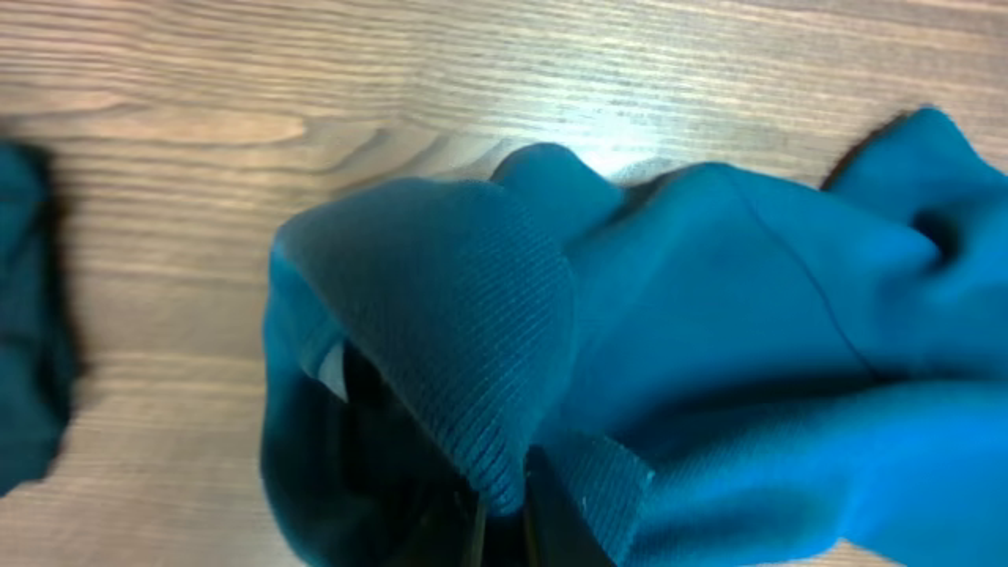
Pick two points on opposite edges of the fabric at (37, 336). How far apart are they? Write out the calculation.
True size ≈ 15.4 cm
Opposite edges: (37, 153), (37, 479)
Size in the image = 479 - 153 = 326 px
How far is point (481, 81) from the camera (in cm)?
25.6
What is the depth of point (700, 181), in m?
0.260
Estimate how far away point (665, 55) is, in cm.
26.2
